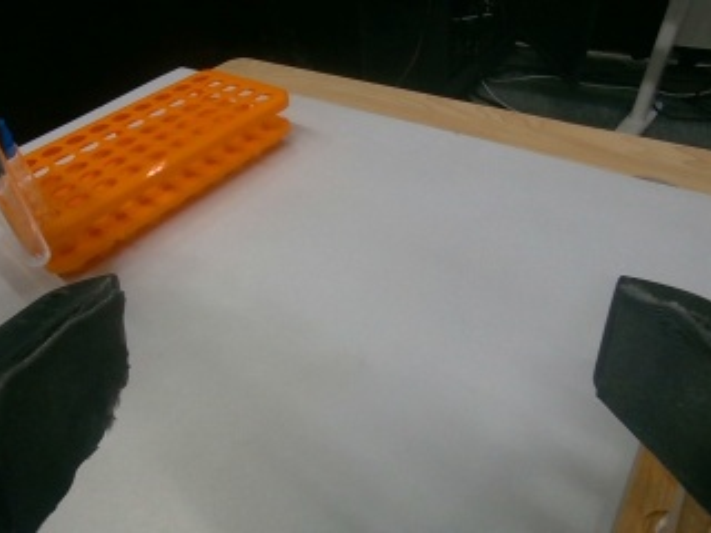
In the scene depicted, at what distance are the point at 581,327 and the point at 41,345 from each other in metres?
0.269

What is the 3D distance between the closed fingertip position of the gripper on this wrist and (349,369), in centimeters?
15.6

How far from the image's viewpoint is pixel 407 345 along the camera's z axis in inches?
10.64

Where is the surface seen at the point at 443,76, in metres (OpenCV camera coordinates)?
(0.285, -0.627, 1.622)

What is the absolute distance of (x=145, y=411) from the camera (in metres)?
0.248

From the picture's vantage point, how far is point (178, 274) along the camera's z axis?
0.326 meters

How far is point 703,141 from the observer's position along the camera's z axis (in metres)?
1.502

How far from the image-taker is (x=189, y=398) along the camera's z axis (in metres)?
0.253

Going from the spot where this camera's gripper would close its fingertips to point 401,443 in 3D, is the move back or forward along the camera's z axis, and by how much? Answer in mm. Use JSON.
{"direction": "forward", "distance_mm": 117}

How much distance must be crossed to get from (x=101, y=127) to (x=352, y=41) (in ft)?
4.298

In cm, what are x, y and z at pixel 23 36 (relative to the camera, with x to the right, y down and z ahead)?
(-67.3, -46.8, 91.3)

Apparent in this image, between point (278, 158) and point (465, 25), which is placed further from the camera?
point (465, 25)

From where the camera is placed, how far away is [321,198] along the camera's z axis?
14.86 inches

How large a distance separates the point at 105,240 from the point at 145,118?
13.3 cm

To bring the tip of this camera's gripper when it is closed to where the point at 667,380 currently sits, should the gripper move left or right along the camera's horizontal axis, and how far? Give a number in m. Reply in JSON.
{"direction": "right", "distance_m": 0.048}

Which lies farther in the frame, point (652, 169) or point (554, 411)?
point (652, 169)

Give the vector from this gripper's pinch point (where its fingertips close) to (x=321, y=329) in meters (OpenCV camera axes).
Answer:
(-0.019, 0.031, 0.170)

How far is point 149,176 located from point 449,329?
0.236 metres

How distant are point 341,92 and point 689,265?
1.283ft

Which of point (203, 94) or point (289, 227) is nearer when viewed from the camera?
point (289, 227)

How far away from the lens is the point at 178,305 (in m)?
0.303

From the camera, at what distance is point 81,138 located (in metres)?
0.391

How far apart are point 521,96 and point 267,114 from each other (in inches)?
64.38

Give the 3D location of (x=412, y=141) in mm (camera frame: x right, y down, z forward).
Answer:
(49, -110, 429)

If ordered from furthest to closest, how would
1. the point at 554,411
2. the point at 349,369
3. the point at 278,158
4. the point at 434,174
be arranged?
the point at 278,158 → the point at 434,174 → the point at 349,369 → the point at 554,411

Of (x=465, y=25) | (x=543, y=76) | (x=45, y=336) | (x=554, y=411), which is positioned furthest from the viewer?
(x=543, y=76)

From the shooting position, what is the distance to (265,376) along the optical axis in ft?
0.855
